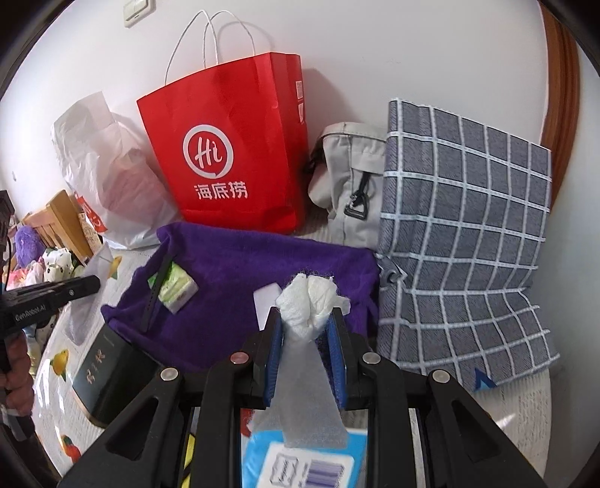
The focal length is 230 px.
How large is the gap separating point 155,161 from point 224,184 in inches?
9.75

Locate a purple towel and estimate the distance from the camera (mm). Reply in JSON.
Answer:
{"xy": [240, 270], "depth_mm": 325}

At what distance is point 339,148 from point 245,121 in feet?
0.400

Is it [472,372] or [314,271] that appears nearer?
[472,372]

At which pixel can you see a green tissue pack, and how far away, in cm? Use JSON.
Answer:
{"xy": [174, 287], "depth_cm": 27.8}

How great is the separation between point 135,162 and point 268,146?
280mm

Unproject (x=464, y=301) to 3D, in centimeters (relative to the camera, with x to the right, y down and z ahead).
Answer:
(19.9, 5.7, 23.6)

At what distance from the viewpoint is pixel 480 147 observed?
186 millimetres

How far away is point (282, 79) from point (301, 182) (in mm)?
156

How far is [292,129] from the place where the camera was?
10.81 inches

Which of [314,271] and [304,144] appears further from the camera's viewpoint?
[304,144]

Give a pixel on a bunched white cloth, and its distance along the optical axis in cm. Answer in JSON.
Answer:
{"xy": [309, 306], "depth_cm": 11.5}

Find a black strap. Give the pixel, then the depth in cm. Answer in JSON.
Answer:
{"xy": [156, 297], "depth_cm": 27.5}

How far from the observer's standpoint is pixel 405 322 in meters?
0.208

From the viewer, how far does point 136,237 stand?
35.7 cm

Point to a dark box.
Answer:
[109, 379]

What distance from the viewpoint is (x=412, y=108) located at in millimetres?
187

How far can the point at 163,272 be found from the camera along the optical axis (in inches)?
12.01

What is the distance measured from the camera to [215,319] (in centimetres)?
27.3

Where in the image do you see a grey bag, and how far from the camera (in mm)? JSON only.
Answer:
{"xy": [349, 180], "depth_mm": 293}

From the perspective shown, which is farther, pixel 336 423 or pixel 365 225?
pixel 365 225

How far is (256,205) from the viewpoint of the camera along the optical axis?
0.331 meters

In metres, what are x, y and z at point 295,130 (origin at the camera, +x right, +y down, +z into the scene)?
(-0.013, -0.172, 0.286)
